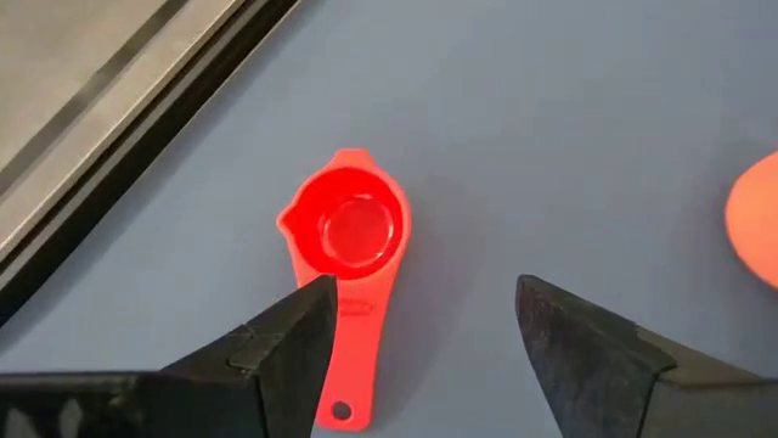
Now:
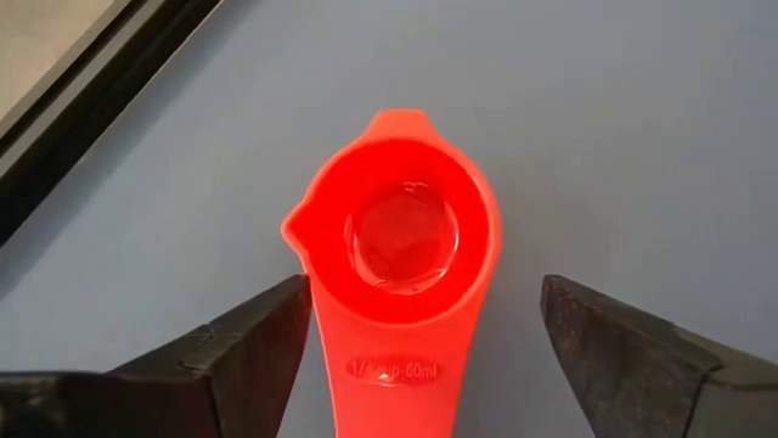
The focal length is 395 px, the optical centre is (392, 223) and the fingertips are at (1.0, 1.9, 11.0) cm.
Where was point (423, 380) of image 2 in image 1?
[360, 313]
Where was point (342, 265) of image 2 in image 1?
[315, 244]
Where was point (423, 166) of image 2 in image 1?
[366, 184]
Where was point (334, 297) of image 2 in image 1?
[309, 263]
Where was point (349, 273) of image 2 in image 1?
[320, 249]
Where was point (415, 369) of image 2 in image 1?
[356, 307]
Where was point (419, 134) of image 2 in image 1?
[363, 165]
